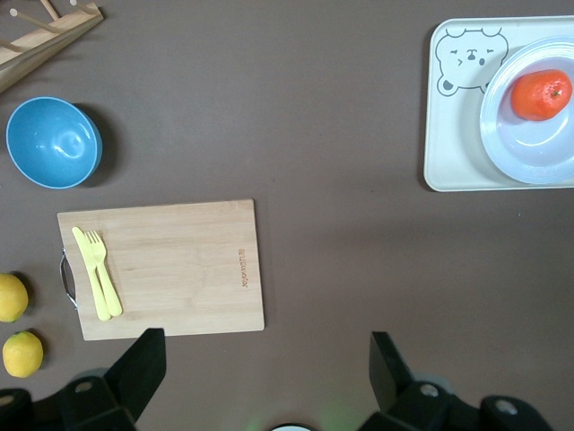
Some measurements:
Prompt: If you faced the camera, which of your ears, left or right, would be farther from the blue bowl near (52, 139)?
Response: left

Prompt: If the two vertical halves of the frame changed places, would the blue bowl near (52, 139) be found to the left of the centre line?
Response: no

